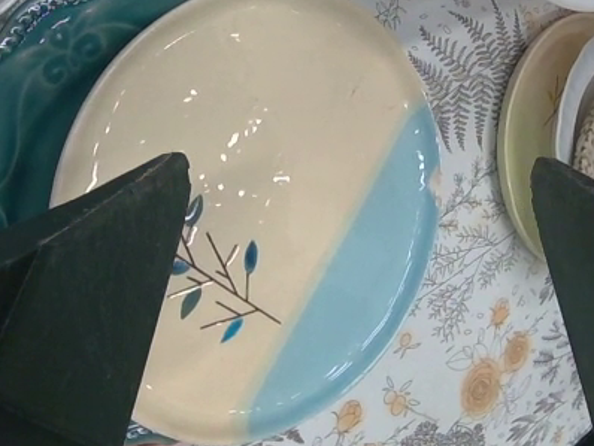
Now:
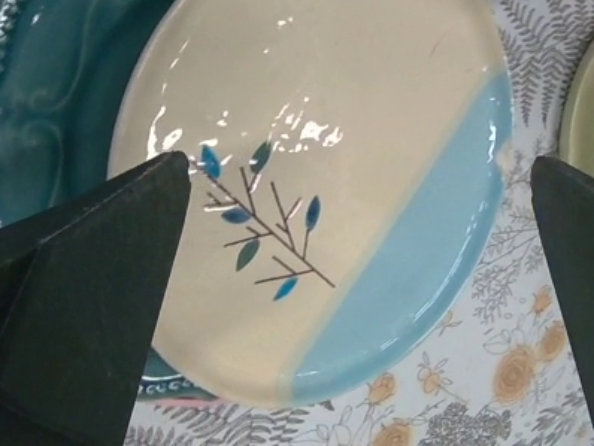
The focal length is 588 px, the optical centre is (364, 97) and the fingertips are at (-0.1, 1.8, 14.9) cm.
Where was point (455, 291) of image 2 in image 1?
[402, 315]
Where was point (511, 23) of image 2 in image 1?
[435, 56]
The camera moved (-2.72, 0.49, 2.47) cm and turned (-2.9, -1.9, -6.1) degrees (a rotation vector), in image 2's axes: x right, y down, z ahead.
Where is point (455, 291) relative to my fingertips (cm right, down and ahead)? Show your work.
Same point in image 1: (402, 315)
Lens distortion: small
Corrected for the turn = (402, 315) rotated by (2.9, 1.9, 6.1) degrees = (399, 286)
Disparity in x = 399 - 455 = -56 px
Pixels from centre = 399 - 364 = 35 px
Depth = (focal length * move right - pixels from centre * move ahead) / disparity = (588 * (-2.72) - 35 * 2.47) / (-56) = (-1599.36 - 86.45) / (-56) = -1685.81 / (-56) = 30.1 cm
Right of the camera = (x - centre x) * depth / focal length = (455 - 364) * 30.1 / 588 = 4.7 cm
Down from the camera = (y - centre y) * depth / focal length = (291 - 97) * 30.1 / 588 = 9.9 cm
From the fingertips = (right, down, depth) - fingertips = (4.7, 9.9, 30.1) - (-0.1, 1.8, 14.9) = (4.8, 8.1, 15.2) cm
Between the fingers? no
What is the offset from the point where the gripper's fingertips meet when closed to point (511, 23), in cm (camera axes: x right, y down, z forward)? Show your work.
Same point in image 1: (435, 56)
Lens distortion: small
Corrected for the turn = (435, 56) rotated by (2.9, 1.9, 6.1) degrees = (461, 35)
Disparity in x = 461 - 511 = -50 px
Pixels from centre = 461 - 364 = 97 px
Depth = (focal length * move right - pixels from centre * move ahead) / disparity = (588 * (-2.72) - 97 * 2.47) / (-50) = (-1599.36 - 239.59) / (-50) = -1838.95 / (-50) = 36.8 cm
Right of the camera = (x - centre x) * depth / focal length = (511 - 364) * 36.8 / 588 = 9.2 cm
Down from the camera = (y - centre y) * depth / focal length = (23 - 97) * 36.8 / 588 = -4.6 cm
From the fingertips = (right, down, depth) - fingertips = (9.2, -4.6, 36.8) - (-0.1, 1.8, 14.9) = (9.3, -6.4, 21.9) cm
Between the fingers? no
